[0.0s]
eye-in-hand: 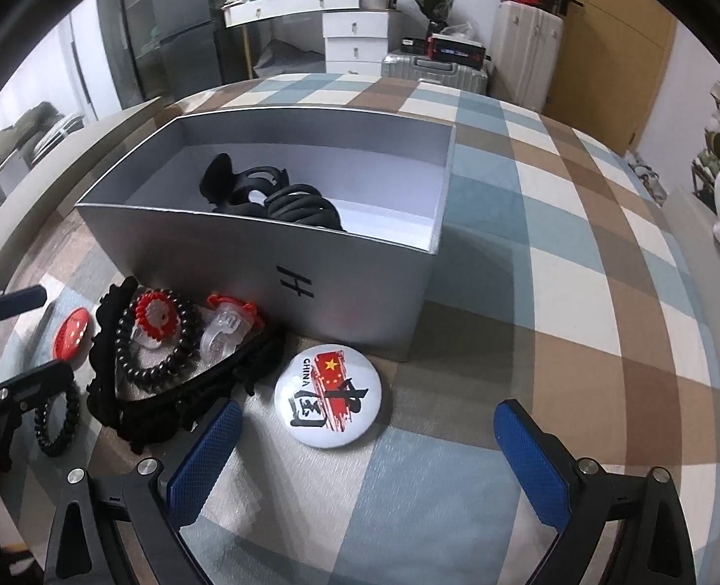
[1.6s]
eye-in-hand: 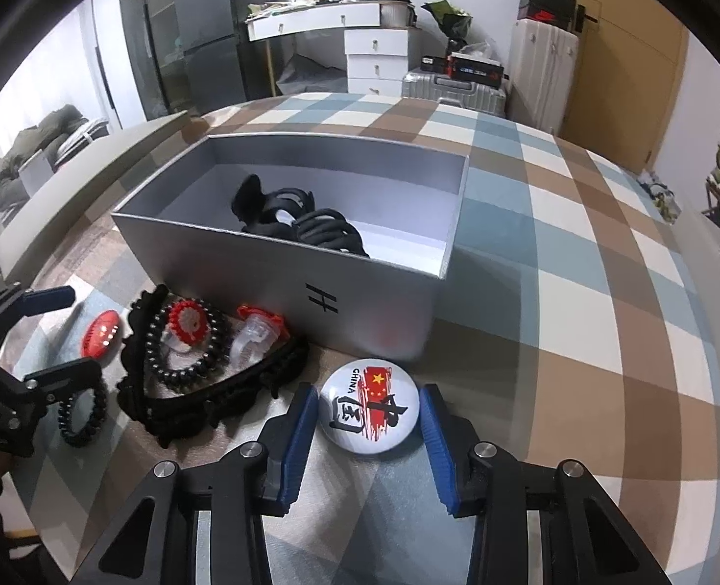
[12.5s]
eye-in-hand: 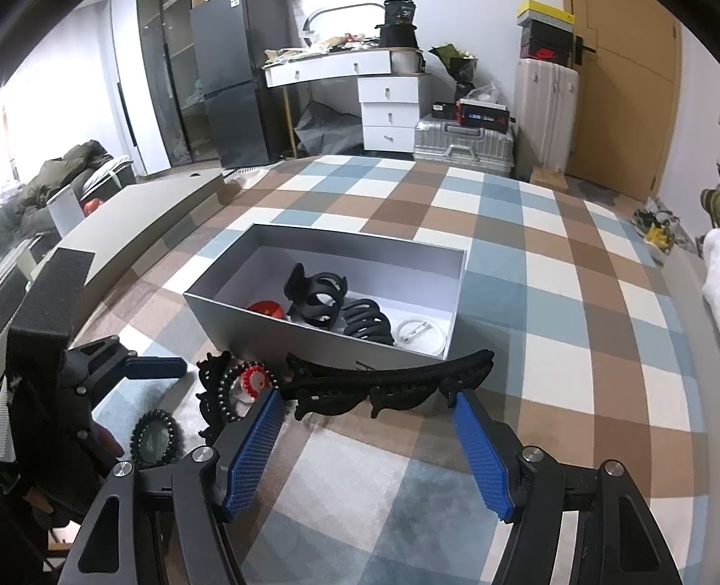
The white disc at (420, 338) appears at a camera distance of two hundred twenty-three millimetres.
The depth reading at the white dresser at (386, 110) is one thousand four hundred sixty-nine millimetres.
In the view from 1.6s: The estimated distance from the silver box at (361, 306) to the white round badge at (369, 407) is forty-one millimetres.
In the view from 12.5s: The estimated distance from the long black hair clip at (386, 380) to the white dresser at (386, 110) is one thousand seven hundred nineteen millimetres.
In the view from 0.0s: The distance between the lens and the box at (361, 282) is ninety millimetres.
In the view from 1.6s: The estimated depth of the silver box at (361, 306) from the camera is one hundred nine millimetres.
